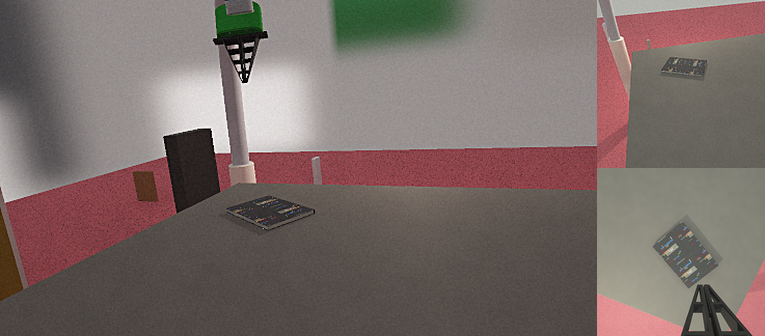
Find the depth of the book at x=685, y=255. 397mm
How far into the scene is the surface at x=746, y=215, counting from the camera? 386mm
Distance from the book at x=685, y=255 to the surface at x=650, y=193? 214mm
How far back from the lens is the surface at x=622, y=282? 425mm
From this vantage point, how far off is the surface at x=642, y=269? 417mm
